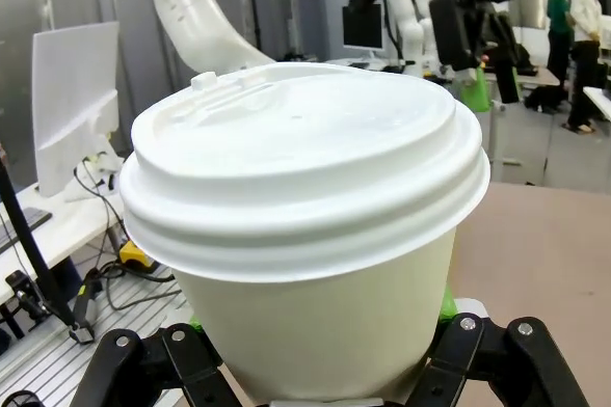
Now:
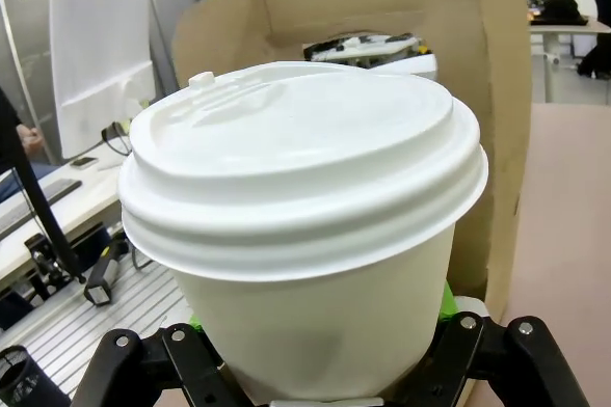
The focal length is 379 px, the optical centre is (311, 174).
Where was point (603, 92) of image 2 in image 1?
[547, 128]
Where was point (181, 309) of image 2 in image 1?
hidden
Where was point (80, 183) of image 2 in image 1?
[50, 215]
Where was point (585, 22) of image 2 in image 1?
[535, 72]
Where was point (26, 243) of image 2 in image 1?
[7, 280]
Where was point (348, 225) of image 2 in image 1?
moved
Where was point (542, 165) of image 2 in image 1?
[474, 253]
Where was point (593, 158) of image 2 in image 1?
[518, 248]
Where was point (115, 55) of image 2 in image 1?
[87, 89]
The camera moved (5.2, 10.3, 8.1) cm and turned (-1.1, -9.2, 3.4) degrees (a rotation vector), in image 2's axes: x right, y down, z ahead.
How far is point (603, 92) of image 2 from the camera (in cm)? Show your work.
Same point in image 1: (547, 128)
Lens distortion: too large to triangulate
Depth ≈ 303.8 cm
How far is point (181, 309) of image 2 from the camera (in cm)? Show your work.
Same point in image 1: hidden, so can't triangulate
Depth ≈ 52.4 cm
